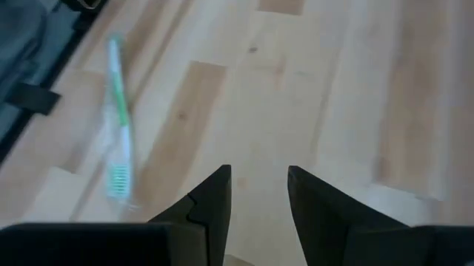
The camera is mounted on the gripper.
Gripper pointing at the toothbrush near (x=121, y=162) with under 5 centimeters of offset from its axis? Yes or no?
no
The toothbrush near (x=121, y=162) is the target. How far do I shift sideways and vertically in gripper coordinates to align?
To line the gripper up with the toothbrush near (x=121, y=162) in its own frame, it should move 4.4 inches left and 1.7 inches down.
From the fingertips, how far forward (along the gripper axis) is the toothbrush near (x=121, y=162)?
Only counting the approach direction, the toothbrush near (x=121, y=162) is forward of the fingertip plane by 3.6 inches.
